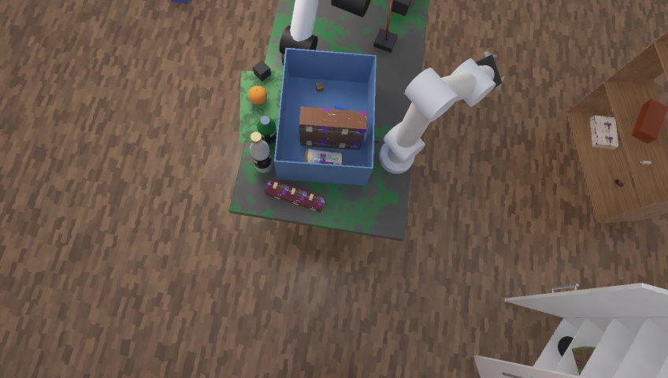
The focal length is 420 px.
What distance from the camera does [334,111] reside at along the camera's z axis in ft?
4.356

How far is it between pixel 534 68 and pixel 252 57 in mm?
1583

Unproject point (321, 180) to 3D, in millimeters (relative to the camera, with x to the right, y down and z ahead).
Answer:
(-44, -28, 1425)

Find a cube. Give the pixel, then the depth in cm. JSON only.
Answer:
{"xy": [261, 71], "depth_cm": 150.5}

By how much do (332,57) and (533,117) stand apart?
1.408 meters

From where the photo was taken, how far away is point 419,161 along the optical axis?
2191mm

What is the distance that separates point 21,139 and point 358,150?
1.743 meters

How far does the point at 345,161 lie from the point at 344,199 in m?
0.135

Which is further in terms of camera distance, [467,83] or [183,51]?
[183,51]

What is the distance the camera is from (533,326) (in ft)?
6.498

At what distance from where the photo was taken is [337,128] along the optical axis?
1.324 meters

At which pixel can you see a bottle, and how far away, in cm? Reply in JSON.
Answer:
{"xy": [267, 129], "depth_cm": 137.8}

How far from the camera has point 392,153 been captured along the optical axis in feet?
4.567

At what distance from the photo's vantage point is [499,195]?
7.097 ft

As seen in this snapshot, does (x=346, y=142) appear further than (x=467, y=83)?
Yes

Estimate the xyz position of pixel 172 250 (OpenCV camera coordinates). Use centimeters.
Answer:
(-75.2, 28.9, 198.2)

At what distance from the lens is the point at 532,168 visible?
2220 mm

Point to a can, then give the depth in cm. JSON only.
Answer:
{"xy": [323, 157], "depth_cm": 138.7}

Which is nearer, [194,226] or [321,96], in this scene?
[321,96]

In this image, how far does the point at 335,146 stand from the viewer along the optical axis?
1.459 m
